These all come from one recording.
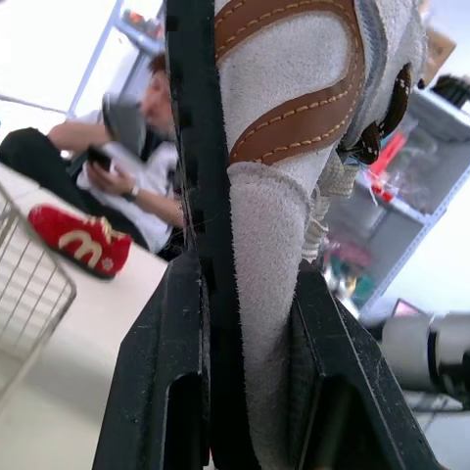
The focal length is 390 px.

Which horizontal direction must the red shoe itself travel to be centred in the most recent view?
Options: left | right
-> right
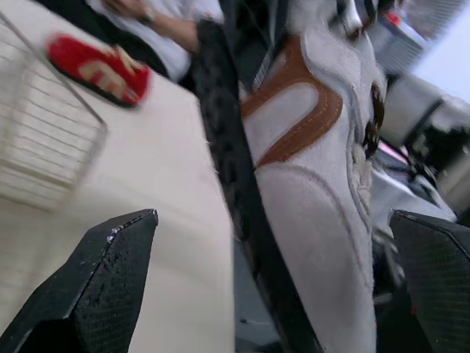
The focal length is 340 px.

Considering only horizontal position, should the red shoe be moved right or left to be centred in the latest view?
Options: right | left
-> right
